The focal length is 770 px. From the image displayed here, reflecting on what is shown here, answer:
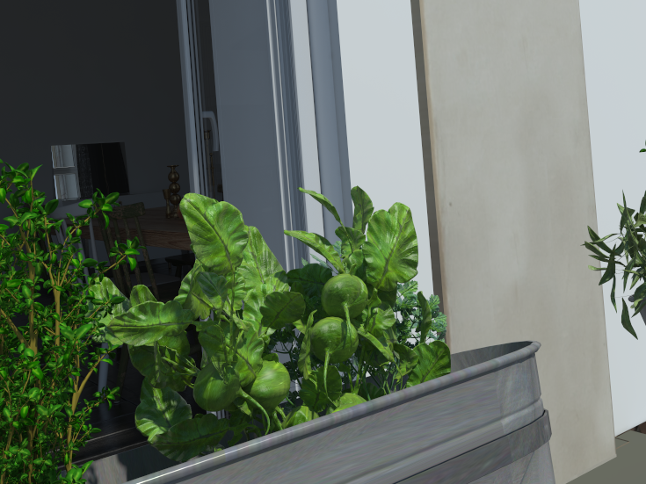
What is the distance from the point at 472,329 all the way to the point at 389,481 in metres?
1.48

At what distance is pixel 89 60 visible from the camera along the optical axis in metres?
7.44

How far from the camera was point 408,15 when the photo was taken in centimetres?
191

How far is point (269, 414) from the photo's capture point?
557 mm

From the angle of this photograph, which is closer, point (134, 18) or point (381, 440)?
point (381, 440)

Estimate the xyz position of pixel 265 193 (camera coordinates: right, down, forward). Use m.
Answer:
(-1.12, -0.95, 15.27)

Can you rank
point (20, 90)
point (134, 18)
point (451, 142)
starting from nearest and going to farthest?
1. point (451, 142)
2. point (20, 90)
3. point (134, 18)

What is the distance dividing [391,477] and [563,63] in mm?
1866

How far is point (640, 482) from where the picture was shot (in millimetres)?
2138

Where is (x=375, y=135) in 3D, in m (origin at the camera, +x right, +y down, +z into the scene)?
(0.13, -0.26, 1.87)

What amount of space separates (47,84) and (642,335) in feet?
20.3

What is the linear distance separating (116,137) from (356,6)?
245 inches

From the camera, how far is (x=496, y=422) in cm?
57

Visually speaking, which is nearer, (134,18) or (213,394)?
(213,394)

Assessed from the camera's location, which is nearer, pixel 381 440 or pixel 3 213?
pixel 381 440

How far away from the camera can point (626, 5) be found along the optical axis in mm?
2461

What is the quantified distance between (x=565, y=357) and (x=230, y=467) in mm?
1875

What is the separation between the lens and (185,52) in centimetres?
232

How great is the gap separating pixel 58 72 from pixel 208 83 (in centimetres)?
713

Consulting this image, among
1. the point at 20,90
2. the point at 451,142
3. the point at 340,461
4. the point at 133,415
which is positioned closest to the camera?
the point at 340,461

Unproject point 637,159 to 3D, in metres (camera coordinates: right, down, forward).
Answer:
(1.05, -0.27, 2.51)

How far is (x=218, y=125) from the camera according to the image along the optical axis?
46.6ft

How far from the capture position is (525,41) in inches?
80.2
